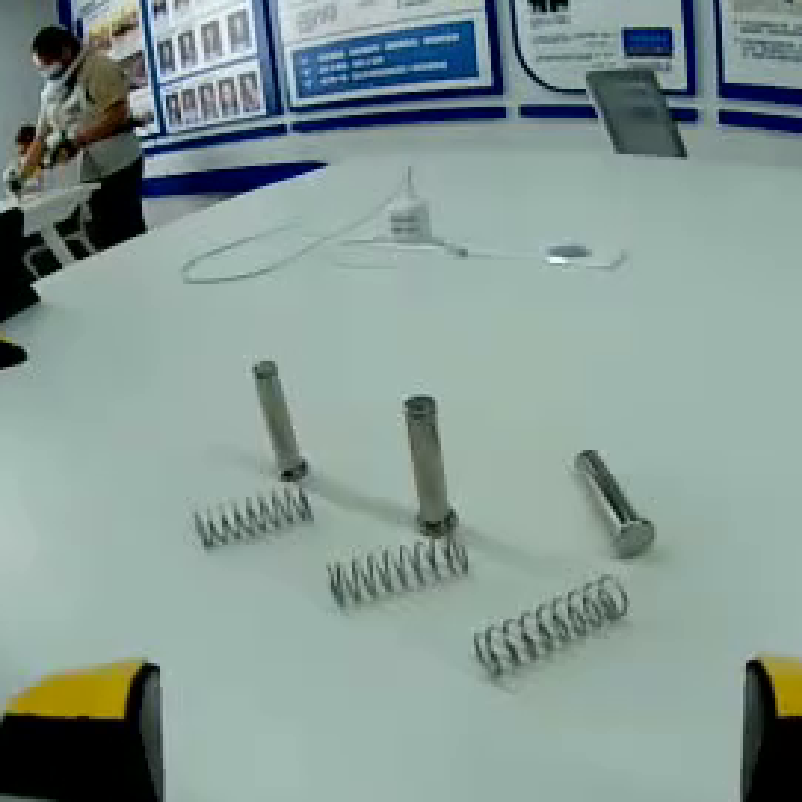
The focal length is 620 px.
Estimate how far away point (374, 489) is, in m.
0.275
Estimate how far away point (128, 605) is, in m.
0.216
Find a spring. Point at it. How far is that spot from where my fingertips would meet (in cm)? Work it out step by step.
Where the fingertips would meet: at (473, 661), depth ≈ 12.5 cm
Spring: at (395, 569), depth ≈ 22.6 cm
Forward = object depth − fingertip depth = 22.6 − 12.5 = 10.1 cm
Right of the fingertips ≈ -2.7 cm
Down from the fingertips ≈ 1.1 cm
Total distance = √(forward² + right² + down²) = √(10.1² + (-2.7)² + 1.1²) = 10.5 cm
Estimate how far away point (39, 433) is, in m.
0.348
